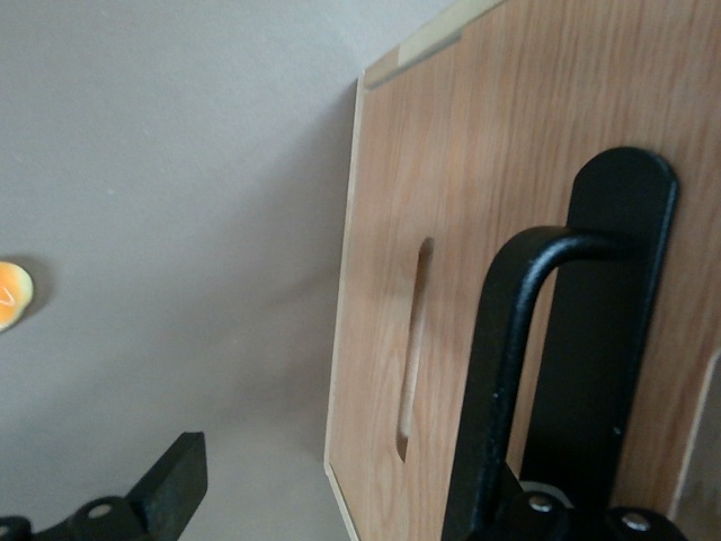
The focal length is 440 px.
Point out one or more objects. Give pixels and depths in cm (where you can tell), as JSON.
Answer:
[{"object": "handle bar", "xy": [507, 373], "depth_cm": 9.8}, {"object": "top drawer", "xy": [473, 283]}]

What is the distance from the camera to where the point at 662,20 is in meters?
0.10

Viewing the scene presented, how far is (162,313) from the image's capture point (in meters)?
0.35

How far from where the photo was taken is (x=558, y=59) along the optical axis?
0.14 metres

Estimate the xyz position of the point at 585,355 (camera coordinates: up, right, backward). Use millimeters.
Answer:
(-21, 59, -117)

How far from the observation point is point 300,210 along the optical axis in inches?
14.30

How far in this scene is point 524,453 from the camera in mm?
133

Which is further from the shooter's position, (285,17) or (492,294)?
(285,17)

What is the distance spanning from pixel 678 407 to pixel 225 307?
1.060ft

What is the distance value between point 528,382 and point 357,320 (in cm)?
19.6

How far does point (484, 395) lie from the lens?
0.335 feet

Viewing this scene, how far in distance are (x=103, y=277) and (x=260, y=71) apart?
0.20 m

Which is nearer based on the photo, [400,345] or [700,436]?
[700,436]

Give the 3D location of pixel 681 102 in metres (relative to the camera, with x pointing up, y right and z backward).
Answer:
(0.040, 0.073, -0.100)

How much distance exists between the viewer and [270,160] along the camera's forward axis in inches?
13.74

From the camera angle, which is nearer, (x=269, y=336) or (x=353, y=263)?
(x=353, y=263)

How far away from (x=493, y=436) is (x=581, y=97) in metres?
0.10

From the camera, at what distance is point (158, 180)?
12.97 inches
